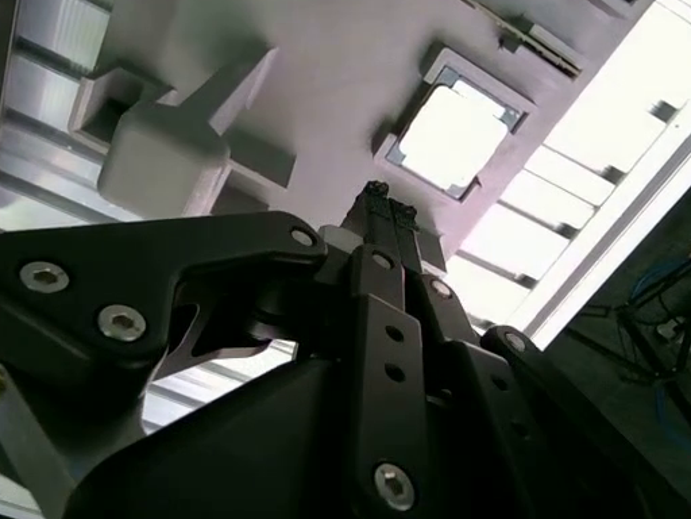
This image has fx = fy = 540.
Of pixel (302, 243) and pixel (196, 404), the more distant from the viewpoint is pixel (196, 404).
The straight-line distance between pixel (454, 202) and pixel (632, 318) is 1087mm.
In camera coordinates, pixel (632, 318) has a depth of 1191mm.
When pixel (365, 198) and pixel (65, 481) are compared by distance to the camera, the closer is pixel (65, 481).
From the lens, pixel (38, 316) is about 67mm away.
